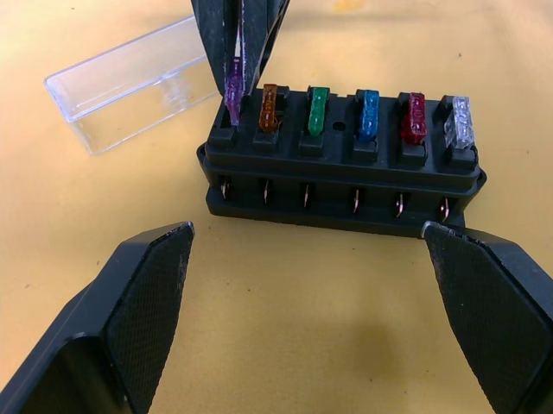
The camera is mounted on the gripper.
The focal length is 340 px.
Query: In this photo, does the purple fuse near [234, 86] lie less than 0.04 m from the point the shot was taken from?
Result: no
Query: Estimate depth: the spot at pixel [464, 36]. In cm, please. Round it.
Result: 18 cm
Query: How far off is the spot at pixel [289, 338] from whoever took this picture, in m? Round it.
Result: 0.11 m
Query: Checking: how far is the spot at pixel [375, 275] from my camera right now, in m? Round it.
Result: 0.12 m
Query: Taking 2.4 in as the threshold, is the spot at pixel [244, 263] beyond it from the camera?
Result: yes
